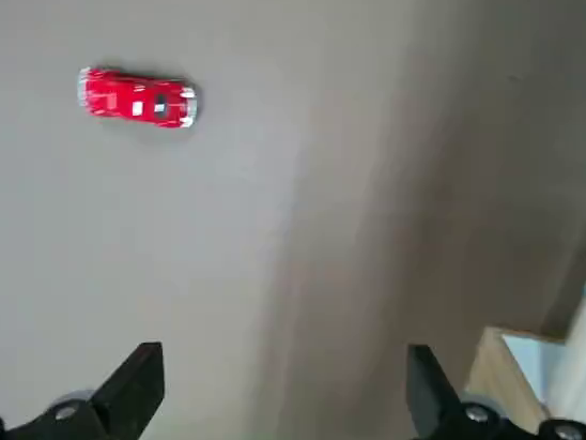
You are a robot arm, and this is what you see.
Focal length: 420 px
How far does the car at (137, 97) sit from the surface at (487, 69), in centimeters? About 32.8 centimeters apart.
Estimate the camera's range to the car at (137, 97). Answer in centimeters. 39.6 centimeters or so.
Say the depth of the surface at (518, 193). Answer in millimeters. About 405 millimeters from the camera.
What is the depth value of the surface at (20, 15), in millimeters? Roughly 417 millimeters.
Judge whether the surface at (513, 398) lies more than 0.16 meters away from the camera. Yes.
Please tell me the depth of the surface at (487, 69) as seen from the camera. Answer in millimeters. The surface at (487, 69) sits about 372 millimeters away.
